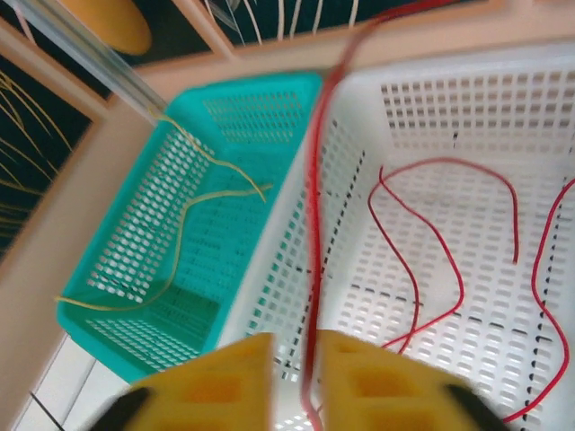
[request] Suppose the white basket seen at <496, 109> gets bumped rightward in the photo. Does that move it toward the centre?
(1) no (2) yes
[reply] 1
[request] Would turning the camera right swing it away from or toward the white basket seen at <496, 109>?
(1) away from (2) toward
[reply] 2
